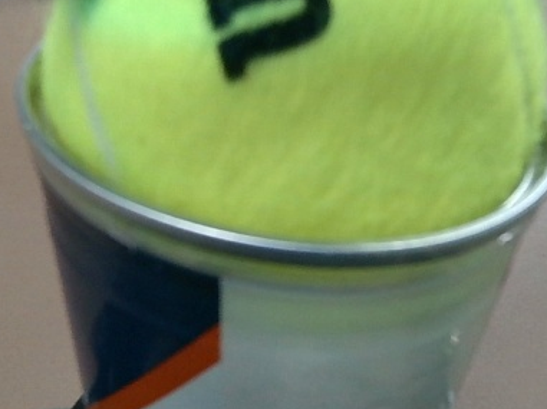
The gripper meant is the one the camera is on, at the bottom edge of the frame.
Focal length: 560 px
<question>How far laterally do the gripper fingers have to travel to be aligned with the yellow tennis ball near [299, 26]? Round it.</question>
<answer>1 centimeter to the right or so.</answer>
